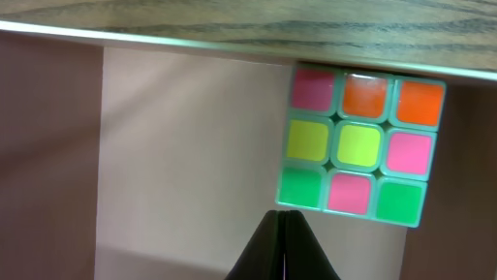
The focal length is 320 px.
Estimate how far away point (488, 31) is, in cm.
16.0
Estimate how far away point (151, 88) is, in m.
0.181
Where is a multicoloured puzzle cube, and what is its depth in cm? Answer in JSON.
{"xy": [364, 114], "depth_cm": 11.3}
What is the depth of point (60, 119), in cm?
15.2
